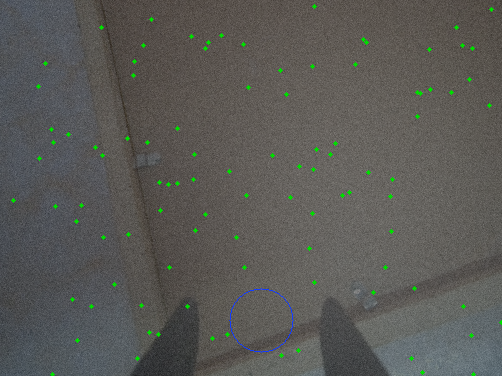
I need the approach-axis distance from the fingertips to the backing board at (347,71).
13.5 cm
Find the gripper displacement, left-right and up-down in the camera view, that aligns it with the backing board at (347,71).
6.3 cm right, then 4.5 cm up
